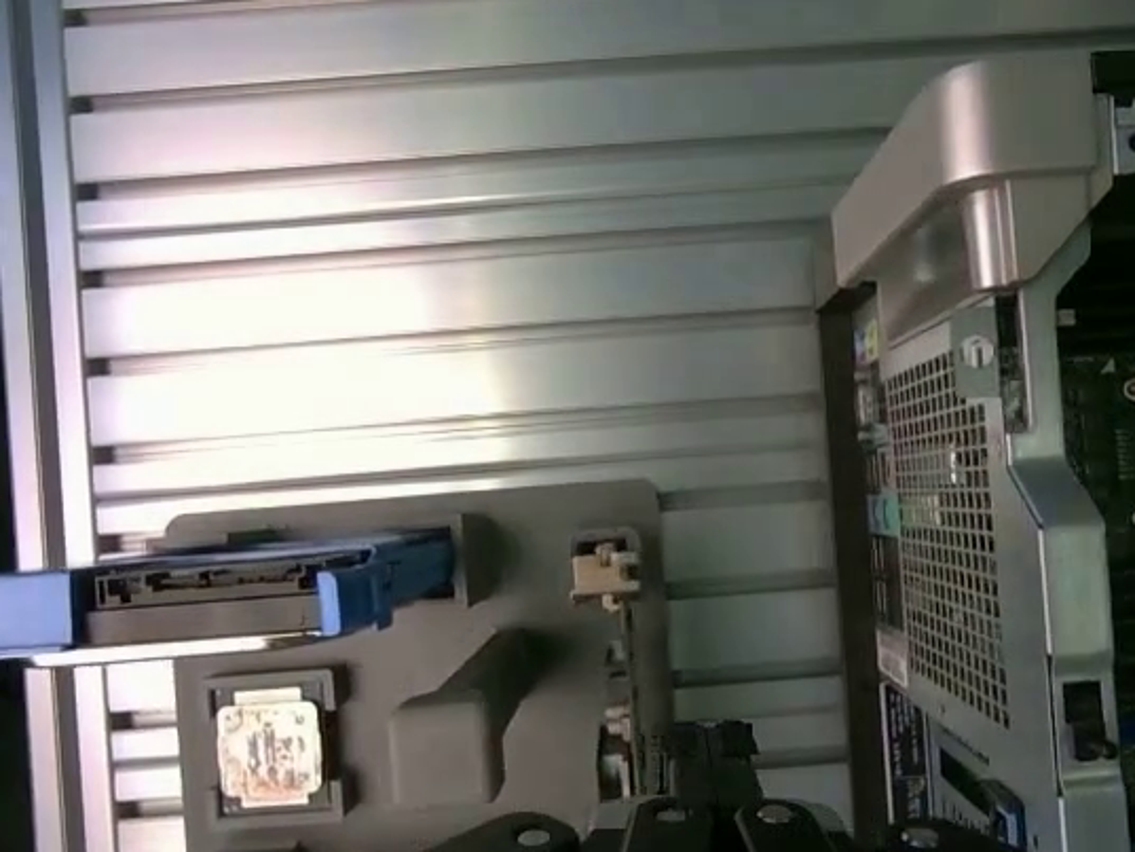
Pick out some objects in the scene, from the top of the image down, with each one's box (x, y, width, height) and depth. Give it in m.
1. beige connector part: [571, 543, 69, 70]; 0.291 m
2. square CPU chip: [216, 687, 107, 123]; 0.349 m

